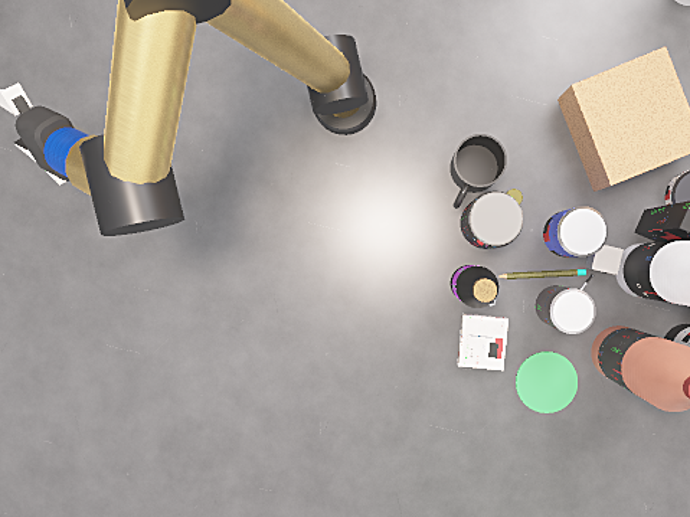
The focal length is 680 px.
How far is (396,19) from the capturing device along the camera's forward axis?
3.629 feet

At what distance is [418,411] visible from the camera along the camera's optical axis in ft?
3.622

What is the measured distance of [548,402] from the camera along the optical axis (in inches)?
42.56

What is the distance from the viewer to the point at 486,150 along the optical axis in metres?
1.089

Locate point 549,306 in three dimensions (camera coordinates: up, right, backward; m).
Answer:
(-0.070, 0.299, -0.976)

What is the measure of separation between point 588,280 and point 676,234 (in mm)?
171

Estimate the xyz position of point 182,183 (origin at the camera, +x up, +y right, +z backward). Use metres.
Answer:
(0.121, -0.263, -1.138)

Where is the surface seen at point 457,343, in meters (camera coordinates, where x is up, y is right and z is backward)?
(-0.139, 0.184, -1.098)

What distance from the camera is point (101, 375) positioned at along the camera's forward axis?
1.152 metres

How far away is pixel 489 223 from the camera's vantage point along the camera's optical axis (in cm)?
96.0

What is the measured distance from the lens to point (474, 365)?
1.070 metres

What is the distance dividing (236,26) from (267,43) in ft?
0.209

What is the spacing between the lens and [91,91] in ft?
3.777

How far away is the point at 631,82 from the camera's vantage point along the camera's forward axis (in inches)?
38.61
